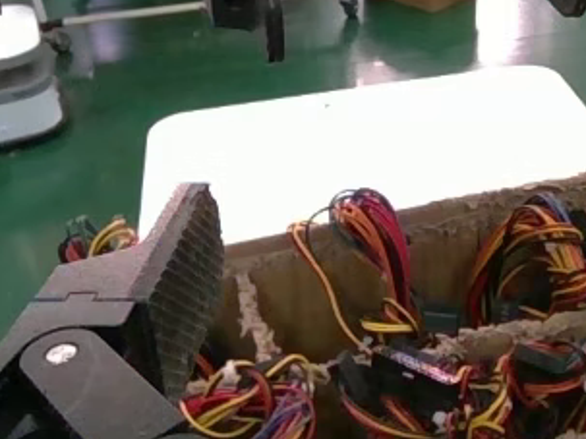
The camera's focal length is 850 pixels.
The range from the camera to pixel [0, 149] is 103.6 inches.
Pixel [517, 405] lies at roughly 15.5 inches from the camera.
The estimated depth of pixel [246, 263] from the camera is 19.3 inches.
The estimated depth of pixel [287, 103] from the camera is 47.4 inches.
The estimated depth of pixel [351, 140] from the camera is 43.3 inches.
In this image, the depth of pixel [267, 360] is roughly 17.1 inches.
The distance between the lens and pixel [70, 182] is 97.3 inches.
The actual distance between pixel [267, 360] and pixel [246, 263] is close to 2.9 inches.
